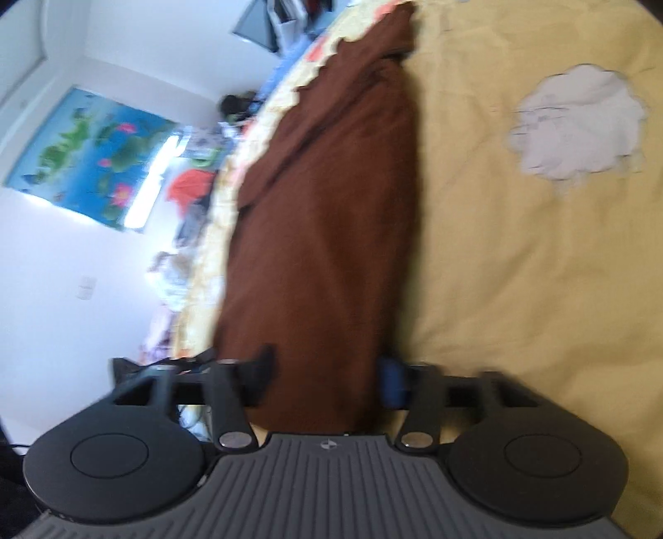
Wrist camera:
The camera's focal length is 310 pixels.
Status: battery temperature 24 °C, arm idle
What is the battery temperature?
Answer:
24 °C
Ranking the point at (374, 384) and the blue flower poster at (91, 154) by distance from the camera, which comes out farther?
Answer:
blue flower poster at (91, 154)
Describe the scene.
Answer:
A black two-fingered gripper faces a piece of brown cloth laid on a yellowish fabric surface. The view is tilted, with a white wall, a colorful floral picture and a pile of blurry items in the background.
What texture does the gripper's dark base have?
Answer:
Parallel ridges
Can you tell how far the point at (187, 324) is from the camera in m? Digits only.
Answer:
0.7
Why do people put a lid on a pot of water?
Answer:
A lid traps heat and steam, so the water boils faster.
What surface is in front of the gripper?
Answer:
It is a wide, fabric-covered surface, mostly yellowish tan, that looks like a bed.
